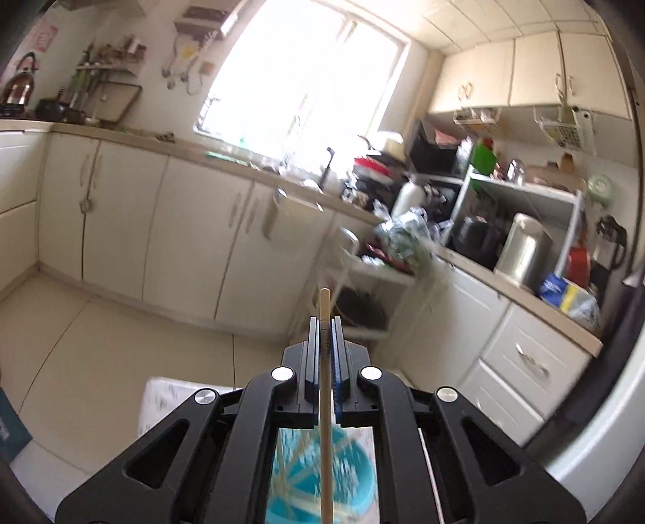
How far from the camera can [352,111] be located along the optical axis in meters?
1.48

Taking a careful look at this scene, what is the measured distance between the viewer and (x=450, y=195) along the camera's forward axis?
3.726 ft

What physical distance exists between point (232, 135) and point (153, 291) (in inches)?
39.59

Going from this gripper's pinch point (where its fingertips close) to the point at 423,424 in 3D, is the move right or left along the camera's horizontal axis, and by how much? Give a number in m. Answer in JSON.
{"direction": "right", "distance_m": 0.033}

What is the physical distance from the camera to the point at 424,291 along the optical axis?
0.97 m

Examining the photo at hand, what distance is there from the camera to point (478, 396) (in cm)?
60.3

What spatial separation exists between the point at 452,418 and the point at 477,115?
1625 millimetres

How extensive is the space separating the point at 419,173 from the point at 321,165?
0.61 metres

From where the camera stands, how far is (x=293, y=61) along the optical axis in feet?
4.07

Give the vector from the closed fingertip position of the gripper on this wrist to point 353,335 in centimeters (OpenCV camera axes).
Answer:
(13.5, 26.5, 84.9)

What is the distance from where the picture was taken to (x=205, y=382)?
2.637 ft

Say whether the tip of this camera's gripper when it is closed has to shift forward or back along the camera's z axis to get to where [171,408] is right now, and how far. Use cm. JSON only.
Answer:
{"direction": "forward", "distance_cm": 14.6}

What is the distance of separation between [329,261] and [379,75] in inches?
58.73

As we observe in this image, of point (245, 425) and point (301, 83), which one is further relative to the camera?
point (301, 83)

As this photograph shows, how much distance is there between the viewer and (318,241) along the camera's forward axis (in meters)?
1.08

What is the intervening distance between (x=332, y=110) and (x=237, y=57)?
745 millimetres

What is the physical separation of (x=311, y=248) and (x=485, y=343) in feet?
2.60

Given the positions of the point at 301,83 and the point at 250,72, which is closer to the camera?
the point at 250,72

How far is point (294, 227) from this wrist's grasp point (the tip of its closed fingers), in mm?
784

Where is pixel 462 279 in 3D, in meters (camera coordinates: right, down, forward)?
(0.520, 0.065, 0.807)

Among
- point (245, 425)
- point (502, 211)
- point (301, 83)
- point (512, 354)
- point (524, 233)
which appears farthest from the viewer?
point (301, 83)

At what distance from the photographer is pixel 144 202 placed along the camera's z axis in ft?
2.59

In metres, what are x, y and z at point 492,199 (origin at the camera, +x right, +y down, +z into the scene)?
(0.982, -0.358, 1.145)

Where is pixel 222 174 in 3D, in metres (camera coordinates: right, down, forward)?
(-0.377, -0.335, 0.859)

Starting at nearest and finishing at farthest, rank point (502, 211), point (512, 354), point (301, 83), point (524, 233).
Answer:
point (512, 354) → point (524, 233) → point (502, 211) → point (301, 83)

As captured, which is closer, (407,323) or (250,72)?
(407,323)

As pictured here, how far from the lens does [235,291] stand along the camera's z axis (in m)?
1.05
